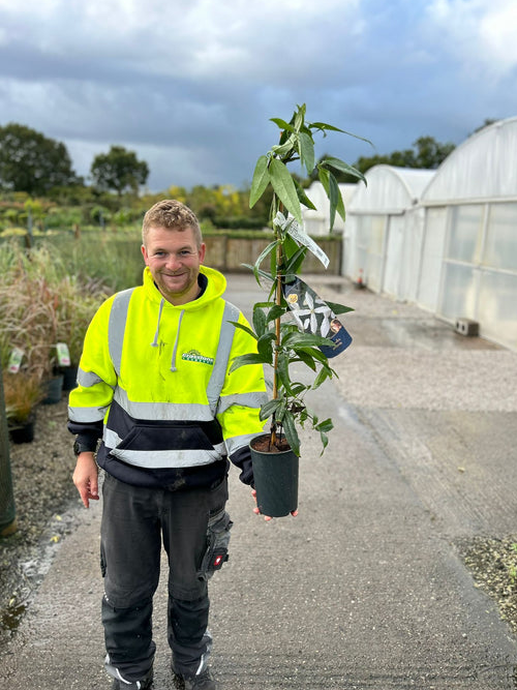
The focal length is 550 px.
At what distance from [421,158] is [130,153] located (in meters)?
37.9

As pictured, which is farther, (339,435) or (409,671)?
(339,435)

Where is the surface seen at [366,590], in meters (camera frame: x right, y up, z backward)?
(0.55, -1.24, -2.77)

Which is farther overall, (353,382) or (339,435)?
(353,382)

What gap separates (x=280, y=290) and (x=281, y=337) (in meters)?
0.20

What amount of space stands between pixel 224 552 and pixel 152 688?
661mm

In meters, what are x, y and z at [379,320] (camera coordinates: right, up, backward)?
(2.53, 0.52, -11.46)

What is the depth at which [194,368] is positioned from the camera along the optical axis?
73.9 inches

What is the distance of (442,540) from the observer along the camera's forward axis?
10.8 ft

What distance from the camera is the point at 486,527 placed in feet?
11.3

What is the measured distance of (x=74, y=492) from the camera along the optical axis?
3.70 meters

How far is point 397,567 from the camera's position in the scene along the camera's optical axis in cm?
298

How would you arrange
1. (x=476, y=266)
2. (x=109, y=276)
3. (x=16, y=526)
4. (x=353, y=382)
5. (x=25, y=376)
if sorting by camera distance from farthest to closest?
(x=476, y=266), (x=109, y=276), (x=353, y=382), (x=25, y=376), (x=16, y=526)

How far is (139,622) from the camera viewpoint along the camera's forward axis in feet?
6.56

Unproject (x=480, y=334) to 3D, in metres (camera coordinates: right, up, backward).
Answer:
(3.98, 0.19, -9.88)

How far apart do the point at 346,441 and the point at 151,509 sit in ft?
10.4

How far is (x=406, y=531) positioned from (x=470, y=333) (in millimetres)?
7211

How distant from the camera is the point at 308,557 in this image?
3047 millimetres

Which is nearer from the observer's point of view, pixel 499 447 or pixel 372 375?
pixel 499 447

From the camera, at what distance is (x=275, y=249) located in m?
1.81

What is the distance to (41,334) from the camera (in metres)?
5.24

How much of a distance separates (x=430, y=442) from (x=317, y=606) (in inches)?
103

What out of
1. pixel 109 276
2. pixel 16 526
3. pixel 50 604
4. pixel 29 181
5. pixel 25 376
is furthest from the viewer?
pixel 29 181
